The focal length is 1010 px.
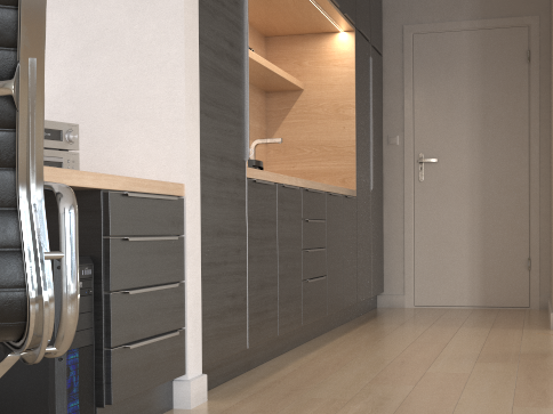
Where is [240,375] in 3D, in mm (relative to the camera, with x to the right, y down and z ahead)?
(-147, 689, 4100)

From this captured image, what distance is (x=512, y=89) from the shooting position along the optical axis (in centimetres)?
759

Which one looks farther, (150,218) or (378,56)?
(378,56)

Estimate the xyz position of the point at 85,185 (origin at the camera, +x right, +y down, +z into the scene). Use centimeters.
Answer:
(-49, -6, 259)

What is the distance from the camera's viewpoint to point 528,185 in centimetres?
754

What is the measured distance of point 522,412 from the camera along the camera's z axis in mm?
3279

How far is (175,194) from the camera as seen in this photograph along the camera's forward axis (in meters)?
3.26

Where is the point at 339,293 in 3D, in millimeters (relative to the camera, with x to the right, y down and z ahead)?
(373, 515, 6017)

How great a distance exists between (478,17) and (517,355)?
3.58 metres

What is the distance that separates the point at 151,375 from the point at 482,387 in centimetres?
139

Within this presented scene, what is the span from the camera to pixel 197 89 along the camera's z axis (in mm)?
3480

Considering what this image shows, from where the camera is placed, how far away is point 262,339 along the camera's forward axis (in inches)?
168

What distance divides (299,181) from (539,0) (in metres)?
3.38

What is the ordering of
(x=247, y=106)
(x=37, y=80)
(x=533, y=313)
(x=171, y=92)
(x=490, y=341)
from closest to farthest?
1. (x=37, y=80)
2. (x=171, y=92)
3. (x=247, y=106)
4. (x=490, y=341)
5. (x=533, y=313)

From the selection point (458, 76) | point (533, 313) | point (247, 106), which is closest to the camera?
point (247, 106)

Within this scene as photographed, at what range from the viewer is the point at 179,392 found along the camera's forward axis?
10.9 feet

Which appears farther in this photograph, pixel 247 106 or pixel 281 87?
pixel 281 87

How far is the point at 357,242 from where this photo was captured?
662 cm

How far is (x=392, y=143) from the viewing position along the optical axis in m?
7.78

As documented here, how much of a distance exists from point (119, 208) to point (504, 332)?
3557 mm

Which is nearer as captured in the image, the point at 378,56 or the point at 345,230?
the point at 345,230

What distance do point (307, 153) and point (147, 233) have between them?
3.74 metres

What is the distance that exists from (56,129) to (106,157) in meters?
0.43
